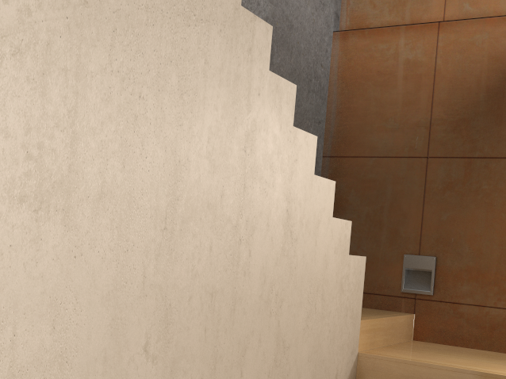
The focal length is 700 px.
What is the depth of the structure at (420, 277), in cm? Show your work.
Edge pixels: (420, 255), (416, 293)
Physical span: about 26.7 cm
Span in pixels = sqrt((420 - 416)^2 + (293 - 255)^2) = 38 px
Distance = focal length * physical span / span in pixels = 700 * 26.7 / 38 = 491.8 cm
